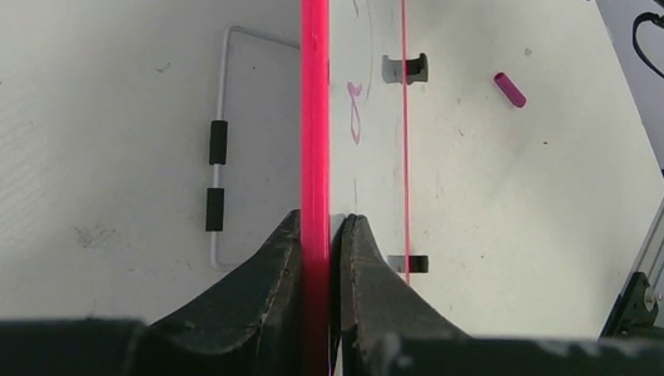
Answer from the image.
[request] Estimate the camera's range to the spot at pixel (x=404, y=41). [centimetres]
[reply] 42.8 centimetres
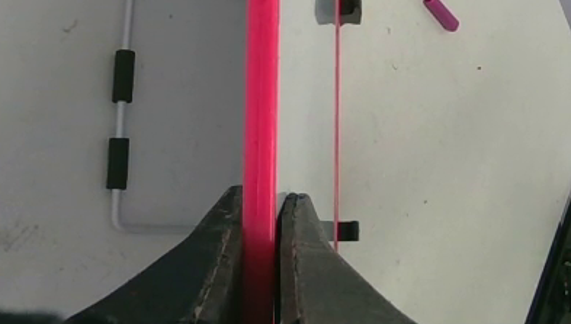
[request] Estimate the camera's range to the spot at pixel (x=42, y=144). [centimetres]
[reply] 29.7 centimetres
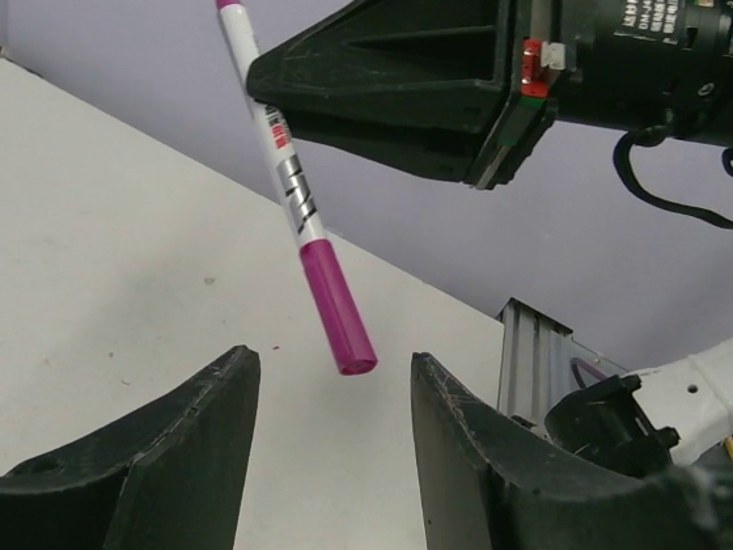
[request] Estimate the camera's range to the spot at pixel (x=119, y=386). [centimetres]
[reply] 42.2 centimetres
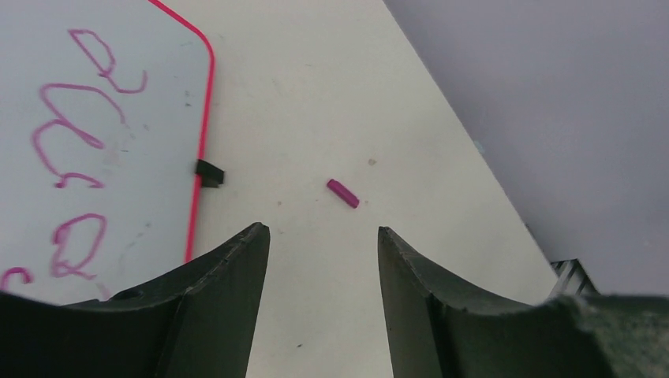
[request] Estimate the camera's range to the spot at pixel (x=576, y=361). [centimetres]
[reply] 3.2 centimetres
